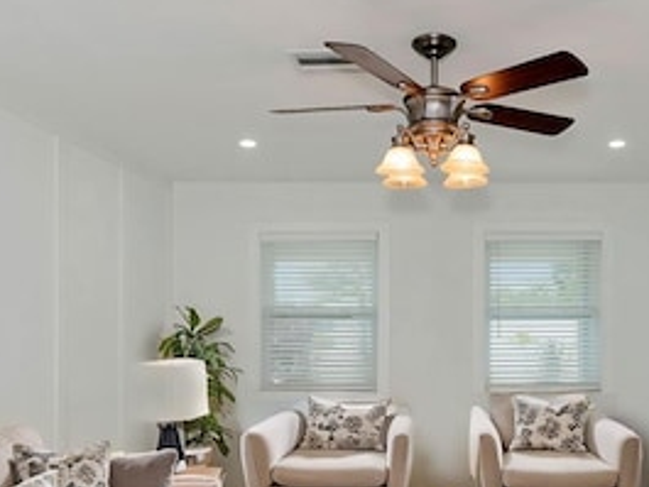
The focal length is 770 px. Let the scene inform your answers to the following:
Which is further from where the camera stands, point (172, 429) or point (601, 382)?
point (601, 382)

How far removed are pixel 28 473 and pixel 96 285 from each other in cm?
187

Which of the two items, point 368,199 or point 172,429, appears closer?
point 172,429

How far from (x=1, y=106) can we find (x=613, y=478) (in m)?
3.85

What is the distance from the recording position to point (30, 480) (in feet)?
9.77

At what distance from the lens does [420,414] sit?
5868mm

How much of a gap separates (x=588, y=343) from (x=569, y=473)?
5.55ft

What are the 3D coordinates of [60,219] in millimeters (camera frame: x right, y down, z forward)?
(-1418, -109, 4493)

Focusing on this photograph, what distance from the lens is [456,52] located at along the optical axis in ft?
9.95

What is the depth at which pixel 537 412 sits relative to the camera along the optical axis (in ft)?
16.7

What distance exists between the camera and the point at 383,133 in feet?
14.6

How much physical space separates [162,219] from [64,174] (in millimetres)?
1590

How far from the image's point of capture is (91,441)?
4.74m

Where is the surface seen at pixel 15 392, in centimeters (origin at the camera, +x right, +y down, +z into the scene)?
(-149, 75, 395)

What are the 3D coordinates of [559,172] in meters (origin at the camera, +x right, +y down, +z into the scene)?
(1.71, -0.51, 5.47)

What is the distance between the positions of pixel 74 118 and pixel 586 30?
8.98 feet

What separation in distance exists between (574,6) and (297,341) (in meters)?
4.03

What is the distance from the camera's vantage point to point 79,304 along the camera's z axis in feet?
15.4

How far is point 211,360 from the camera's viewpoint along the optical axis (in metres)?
5.88

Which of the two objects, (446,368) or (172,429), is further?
(446,368)

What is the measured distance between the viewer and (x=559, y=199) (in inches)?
233
